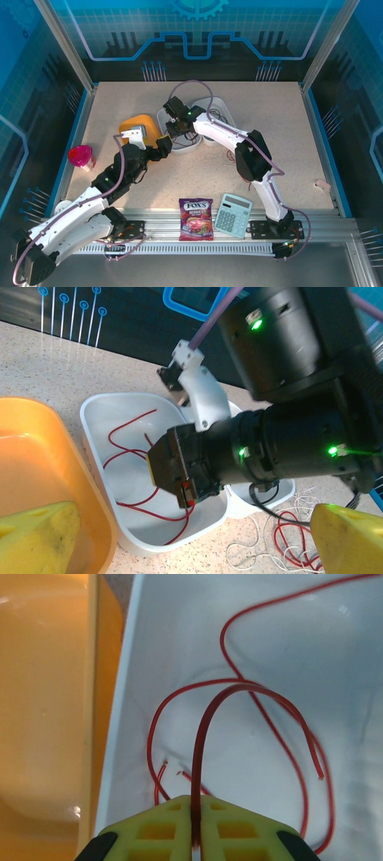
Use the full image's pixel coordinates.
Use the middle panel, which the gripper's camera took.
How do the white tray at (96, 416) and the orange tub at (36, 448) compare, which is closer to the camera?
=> The orange tub.
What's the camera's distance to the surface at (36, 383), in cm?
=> 39.8 cm.
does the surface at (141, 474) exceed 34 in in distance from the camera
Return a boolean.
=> False
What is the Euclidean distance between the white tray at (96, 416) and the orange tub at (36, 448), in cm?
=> 9.4 cm.
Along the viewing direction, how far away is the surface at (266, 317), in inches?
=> 4.8 in.
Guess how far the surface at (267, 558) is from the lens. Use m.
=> 0.364 m.
